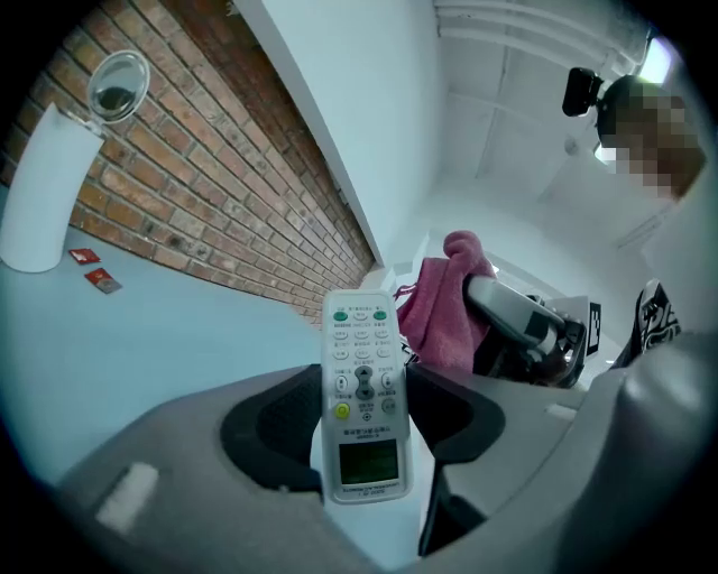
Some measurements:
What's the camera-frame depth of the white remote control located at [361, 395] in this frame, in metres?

0.079 meters

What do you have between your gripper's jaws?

A white remote control

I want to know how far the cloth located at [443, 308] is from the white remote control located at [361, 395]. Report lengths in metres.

0.075 meters

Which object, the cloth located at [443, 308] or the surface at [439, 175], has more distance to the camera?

The surface at [439, 175]

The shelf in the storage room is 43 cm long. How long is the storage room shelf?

The storage room shelf is 43 cm long.

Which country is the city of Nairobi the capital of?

Kenya

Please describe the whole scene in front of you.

A white remote with green and yellow buttons is between the dark jaws of the gripper, above a pale surface. A brick wall runs along the left side, with a white cylindrical object and two small red packets near it. On the right are a pink cloth draped by some equipment and a person whose face is pixelated, under a white ceiling with pipes.

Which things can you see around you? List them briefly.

I can see a remote control, a white cylindrical object, two small red packets, a pink cloth, a brick wall and a person with a blurred face.

